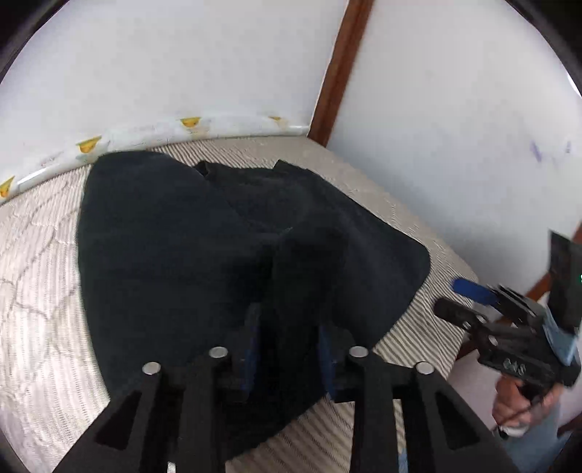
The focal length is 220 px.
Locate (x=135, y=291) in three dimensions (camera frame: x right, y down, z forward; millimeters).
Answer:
(-119, 31, 141)

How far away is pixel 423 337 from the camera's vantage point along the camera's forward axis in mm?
209

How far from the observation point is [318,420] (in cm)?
13.6

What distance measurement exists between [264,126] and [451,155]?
498 mm

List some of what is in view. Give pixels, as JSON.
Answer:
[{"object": "black t-shirt", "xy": [204, 233]}, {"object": "striped mattress", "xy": [40, 291]}]

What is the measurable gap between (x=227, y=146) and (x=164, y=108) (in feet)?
0.597

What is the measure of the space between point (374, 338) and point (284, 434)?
111 millimetres

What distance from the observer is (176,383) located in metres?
0.061

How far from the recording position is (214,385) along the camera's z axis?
59 mm

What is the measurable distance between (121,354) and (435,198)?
0.693 meters

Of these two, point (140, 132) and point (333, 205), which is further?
point (140, 132)

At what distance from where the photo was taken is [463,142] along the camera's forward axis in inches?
15.29

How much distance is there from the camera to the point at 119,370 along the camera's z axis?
10.1 centimetres

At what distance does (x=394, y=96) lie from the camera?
1.509 ft

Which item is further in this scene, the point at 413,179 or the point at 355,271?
the point at 413,179

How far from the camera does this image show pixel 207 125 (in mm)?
424

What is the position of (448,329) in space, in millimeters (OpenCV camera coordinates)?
(204, 100, 222)

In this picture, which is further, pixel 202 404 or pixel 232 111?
pixel 232 111
